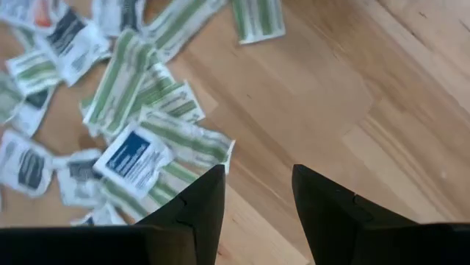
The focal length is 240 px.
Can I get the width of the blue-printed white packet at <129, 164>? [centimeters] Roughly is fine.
Something like 5cm.

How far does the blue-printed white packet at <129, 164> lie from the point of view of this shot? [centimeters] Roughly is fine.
Around 20cm.

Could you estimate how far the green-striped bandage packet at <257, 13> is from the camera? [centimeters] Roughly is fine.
It's roughly 18cm from the lens.

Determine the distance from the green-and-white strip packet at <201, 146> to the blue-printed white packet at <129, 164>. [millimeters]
I'd say 62mm.

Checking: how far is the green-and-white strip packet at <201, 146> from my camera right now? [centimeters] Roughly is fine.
I'd estimate 19cm.

